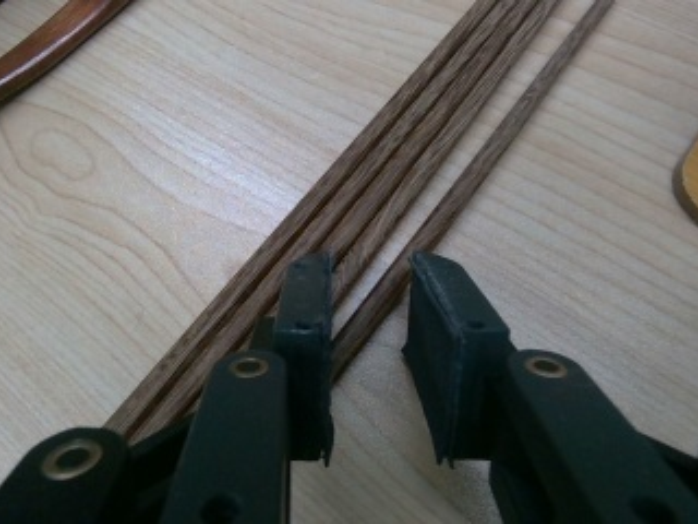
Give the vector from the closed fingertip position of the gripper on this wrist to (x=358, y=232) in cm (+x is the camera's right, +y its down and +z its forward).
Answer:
(-0.2, -1.4, 0.8)

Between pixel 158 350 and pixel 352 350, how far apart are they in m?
0.048

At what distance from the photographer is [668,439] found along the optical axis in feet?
0.343

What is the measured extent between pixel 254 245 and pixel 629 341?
0.094m

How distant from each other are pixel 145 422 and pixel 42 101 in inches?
4.22

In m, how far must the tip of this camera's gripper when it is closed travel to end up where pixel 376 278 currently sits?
0.008

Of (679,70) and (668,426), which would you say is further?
(679,70)

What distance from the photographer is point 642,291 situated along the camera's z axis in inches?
4.56

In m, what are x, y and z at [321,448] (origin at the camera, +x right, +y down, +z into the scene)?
(-0.005, 0.030, 0.077)

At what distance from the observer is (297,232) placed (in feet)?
0.399

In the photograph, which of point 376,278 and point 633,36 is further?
point 633,36

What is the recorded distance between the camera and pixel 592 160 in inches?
5.05

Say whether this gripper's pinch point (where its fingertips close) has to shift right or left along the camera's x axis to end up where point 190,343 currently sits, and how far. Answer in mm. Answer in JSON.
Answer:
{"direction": "left", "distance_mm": 42}

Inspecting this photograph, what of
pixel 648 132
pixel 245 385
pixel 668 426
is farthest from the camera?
pixel 648 132

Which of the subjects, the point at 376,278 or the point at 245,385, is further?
the point at 376,278

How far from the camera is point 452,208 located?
0.123 m

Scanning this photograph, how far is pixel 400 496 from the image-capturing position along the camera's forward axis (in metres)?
0.103

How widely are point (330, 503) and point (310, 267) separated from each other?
5.3cm

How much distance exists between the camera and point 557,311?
115mm

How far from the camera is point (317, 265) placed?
0.090 metres

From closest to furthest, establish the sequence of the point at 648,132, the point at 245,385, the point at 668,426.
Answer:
1. the point at 245,385
2. the point at 668,426
3. the point at 648,132

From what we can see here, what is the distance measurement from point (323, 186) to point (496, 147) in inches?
1.88

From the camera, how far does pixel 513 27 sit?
0.140 metres

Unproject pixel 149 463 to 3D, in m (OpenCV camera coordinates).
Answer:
(-0.027, 0.027, 0.063)

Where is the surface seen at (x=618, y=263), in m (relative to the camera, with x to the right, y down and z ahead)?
(0.066, 0.000, 0.118)

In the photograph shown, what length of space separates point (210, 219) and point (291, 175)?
2.5 cm

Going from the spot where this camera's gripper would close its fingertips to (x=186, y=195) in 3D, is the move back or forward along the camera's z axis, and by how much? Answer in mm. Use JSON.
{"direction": "forward", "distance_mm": 18}
